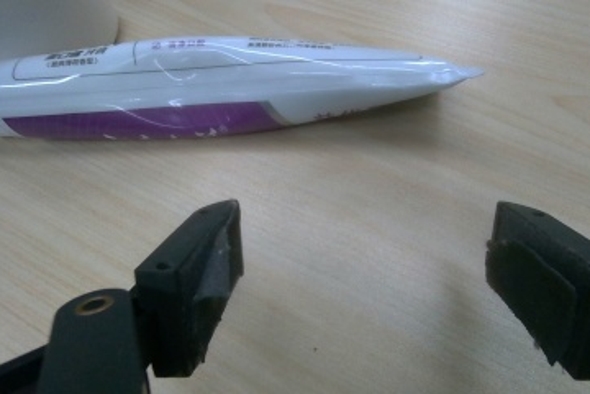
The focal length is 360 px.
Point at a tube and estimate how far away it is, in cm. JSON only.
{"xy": [207, 87], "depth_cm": 13.2}
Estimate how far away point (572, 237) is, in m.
0.074
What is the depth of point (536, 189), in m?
0.134
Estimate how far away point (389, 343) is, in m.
0.113
